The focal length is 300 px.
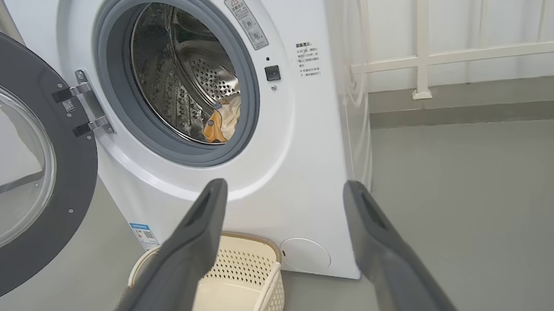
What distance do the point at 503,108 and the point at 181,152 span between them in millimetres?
1101

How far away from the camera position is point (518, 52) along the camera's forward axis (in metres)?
0.94

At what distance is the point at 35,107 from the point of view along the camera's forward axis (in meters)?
0.47

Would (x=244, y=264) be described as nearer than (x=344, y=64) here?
No

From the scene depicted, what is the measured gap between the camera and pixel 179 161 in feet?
1.92

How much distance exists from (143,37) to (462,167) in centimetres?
89.8

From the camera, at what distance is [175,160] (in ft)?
1.93

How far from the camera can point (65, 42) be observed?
0.50 m

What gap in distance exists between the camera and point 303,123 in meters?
0.43

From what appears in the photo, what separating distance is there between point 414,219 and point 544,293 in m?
0.27

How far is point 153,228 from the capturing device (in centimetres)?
70.9

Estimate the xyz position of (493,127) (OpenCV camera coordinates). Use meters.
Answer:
(0.762, -0.098, 1.017)

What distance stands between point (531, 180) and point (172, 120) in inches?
35.49

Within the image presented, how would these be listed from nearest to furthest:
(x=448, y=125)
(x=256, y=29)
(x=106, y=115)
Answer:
(x=256, y=29) → (x=106, y=115) → (x=448, y=125)

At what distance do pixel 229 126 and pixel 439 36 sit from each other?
0.87m

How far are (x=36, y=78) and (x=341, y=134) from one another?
1.647 feet

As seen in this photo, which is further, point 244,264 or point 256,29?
point 244,264

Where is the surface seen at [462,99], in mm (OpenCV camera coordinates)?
(702, -212, 1090)

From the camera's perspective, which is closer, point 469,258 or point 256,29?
point 256,29

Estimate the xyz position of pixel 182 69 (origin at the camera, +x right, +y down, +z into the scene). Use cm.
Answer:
(-26.0, -23.8, 79.2)

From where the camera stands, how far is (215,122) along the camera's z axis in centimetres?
64.0

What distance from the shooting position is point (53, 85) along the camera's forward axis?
0.49m

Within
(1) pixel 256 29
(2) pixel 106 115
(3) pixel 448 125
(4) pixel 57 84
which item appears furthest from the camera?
(3) pixel 448 125
